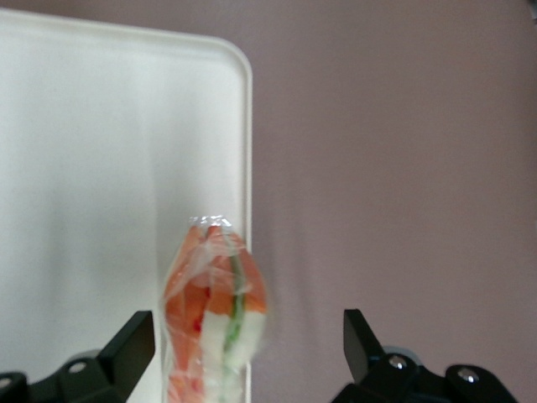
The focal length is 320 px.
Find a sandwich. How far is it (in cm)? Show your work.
Pixel: (214, 294)
Edges: (164, 309), (266, 309)
Size in the image = 266 − 164 = 102 px
Real size ≈ 5.6 cm
Distance = focal length × real size ÷ size in the image = 320 × 5.6 ÷ 102 = 17.6 cm
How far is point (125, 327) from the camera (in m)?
0.121
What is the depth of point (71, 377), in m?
0.091
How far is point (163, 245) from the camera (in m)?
0.255
